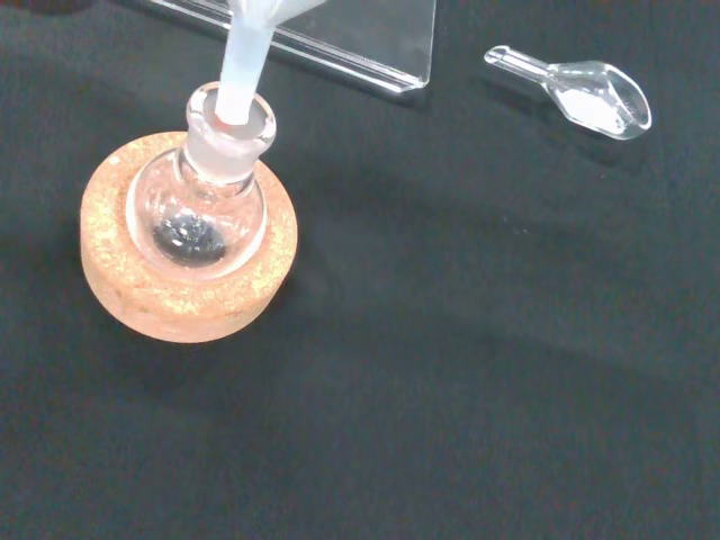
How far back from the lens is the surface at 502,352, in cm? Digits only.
31.4
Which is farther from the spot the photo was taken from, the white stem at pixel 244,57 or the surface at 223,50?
surface at 223,50
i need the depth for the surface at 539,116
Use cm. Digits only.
38.9
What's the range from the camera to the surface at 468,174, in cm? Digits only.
35.2
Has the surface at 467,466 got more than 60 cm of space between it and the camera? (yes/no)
No.
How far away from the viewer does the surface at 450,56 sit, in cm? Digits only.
38.2
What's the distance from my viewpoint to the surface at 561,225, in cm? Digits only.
36.1
